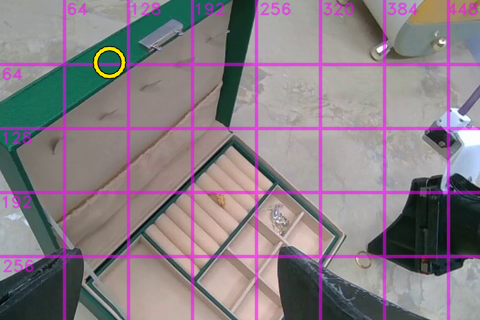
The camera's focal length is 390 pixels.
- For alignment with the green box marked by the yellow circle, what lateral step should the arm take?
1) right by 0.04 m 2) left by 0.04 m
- 2) left by 0.04 m
